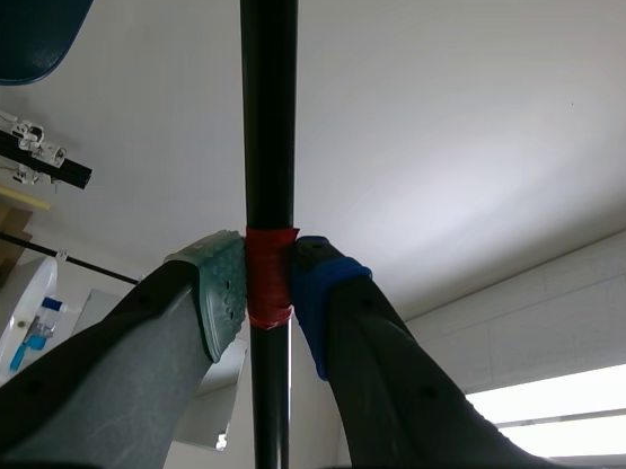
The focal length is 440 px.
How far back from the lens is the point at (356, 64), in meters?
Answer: About 1.35 m.
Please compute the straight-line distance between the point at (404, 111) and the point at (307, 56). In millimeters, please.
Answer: About 363 mm, straight-line.
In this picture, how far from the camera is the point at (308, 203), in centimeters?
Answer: I'd estimate 194 cm.
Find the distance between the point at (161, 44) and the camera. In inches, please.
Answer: 55 in from the camera.
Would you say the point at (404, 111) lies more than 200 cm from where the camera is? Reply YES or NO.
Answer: NO
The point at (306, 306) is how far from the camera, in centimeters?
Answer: Roughly 11 cm.
